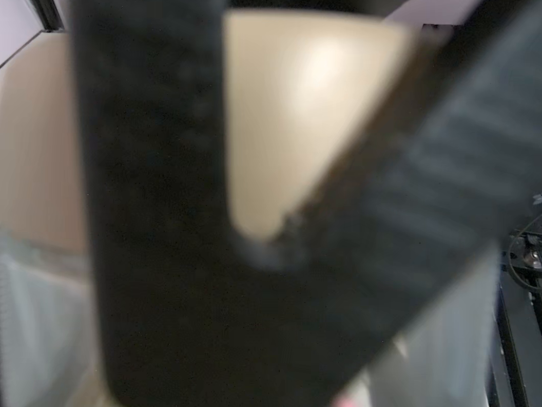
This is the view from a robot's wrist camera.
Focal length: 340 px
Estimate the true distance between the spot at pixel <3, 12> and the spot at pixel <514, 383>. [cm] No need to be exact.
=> about 89 centimetres
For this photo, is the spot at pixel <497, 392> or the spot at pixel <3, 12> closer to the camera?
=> the spot at pixel <497, 392>
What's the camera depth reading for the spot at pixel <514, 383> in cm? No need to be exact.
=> about 29 centimetres
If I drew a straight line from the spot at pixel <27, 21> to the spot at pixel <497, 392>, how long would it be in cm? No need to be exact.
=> about 90 centimetres
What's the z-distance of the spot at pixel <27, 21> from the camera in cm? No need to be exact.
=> about 63 centimetres
